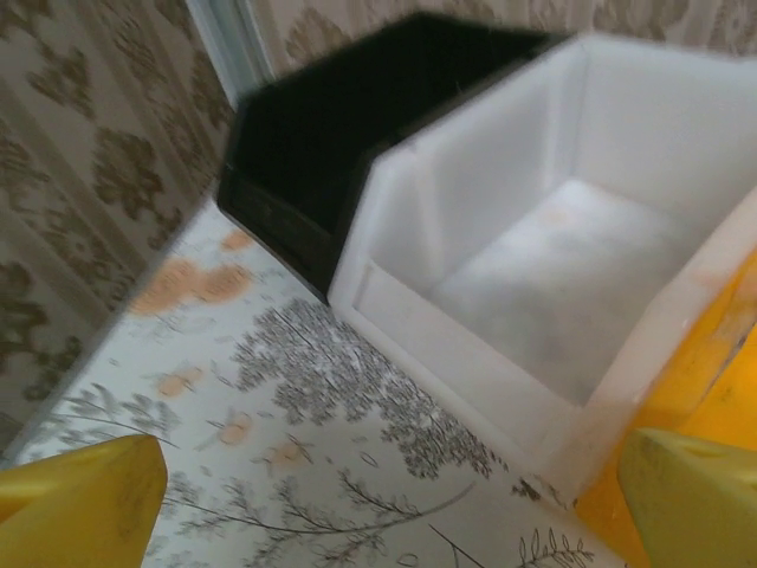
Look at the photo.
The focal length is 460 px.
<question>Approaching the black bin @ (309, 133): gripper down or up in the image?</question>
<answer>up</answer>
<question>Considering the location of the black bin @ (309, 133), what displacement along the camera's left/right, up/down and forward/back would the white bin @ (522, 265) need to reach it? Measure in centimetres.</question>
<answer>left: 11.8 centimetres, then up: 8.4 centimetres, then forward: 4.7 centimetres</answer>
